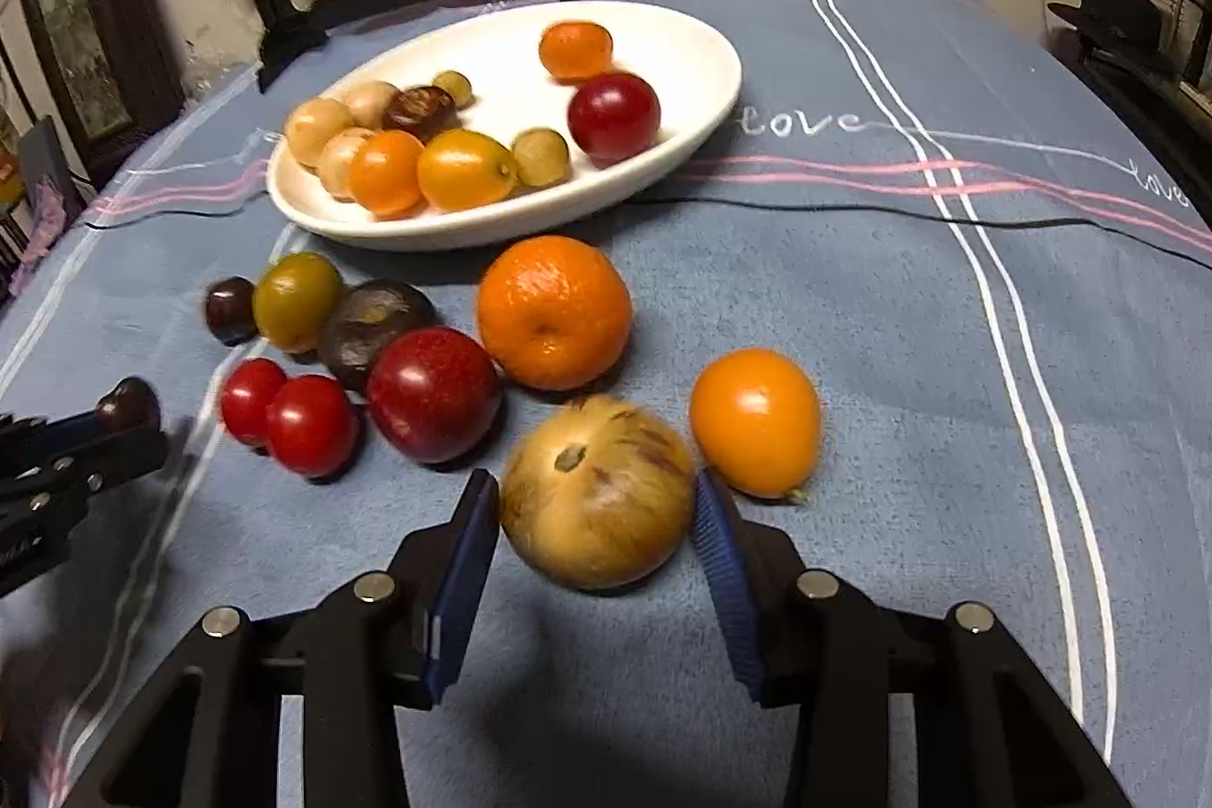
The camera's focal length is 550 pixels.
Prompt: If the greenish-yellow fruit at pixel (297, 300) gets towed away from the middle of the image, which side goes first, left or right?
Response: Left

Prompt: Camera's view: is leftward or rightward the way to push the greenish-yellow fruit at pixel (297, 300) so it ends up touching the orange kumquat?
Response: Rightward

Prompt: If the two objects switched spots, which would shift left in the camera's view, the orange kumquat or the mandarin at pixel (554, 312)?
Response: The orange kumquat

